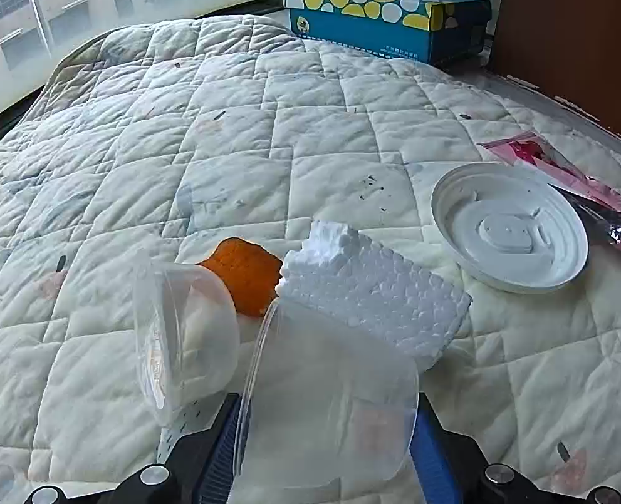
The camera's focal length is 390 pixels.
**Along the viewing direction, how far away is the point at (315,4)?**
~41.4cm

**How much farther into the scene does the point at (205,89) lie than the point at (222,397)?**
~21.3cm

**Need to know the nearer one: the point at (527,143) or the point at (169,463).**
the point at (169,463)

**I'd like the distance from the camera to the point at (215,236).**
~21.9cm

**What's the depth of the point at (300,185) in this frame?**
~24.5cm

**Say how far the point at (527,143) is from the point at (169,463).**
~28.3cm

